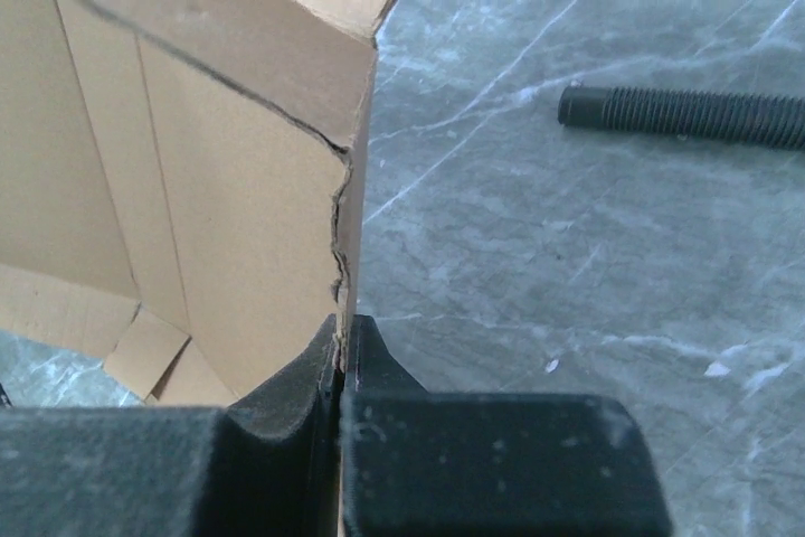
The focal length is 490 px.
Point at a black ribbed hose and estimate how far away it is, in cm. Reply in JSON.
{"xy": [704, 114], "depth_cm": 26.0}
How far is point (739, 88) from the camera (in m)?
0.276
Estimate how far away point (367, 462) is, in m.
0.031
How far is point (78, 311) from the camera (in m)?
0.371
